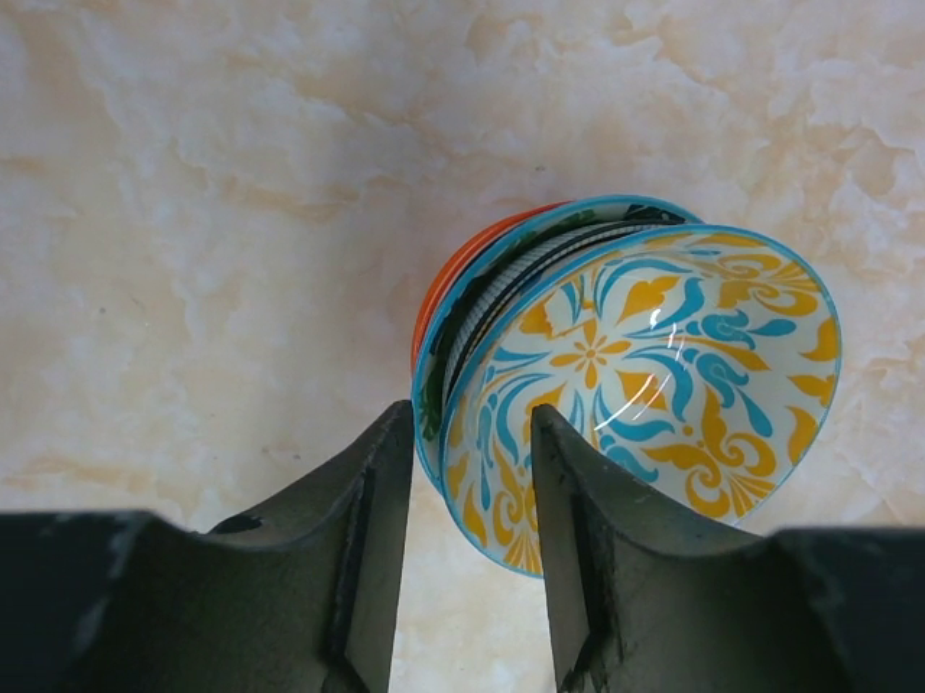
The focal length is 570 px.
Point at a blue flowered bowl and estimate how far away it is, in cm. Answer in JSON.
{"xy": [682, 342], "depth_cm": 19.4}
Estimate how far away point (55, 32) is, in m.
0.22
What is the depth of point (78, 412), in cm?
24.8
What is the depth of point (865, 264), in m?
0.28
